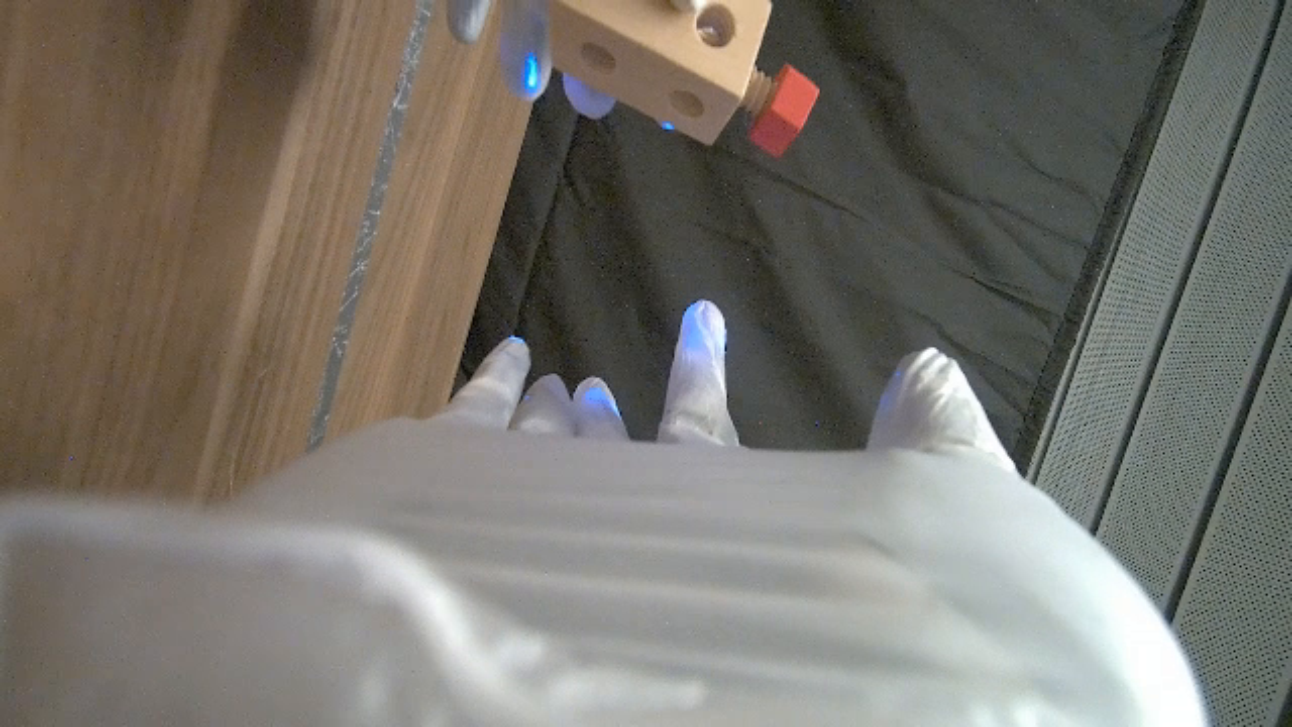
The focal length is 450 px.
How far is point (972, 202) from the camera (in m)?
0.641
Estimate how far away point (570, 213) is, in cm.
57.7
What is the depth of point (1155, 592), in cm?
110.6
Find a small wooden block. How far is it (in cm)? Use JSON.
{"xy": [661, 57], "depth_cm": 13.0}
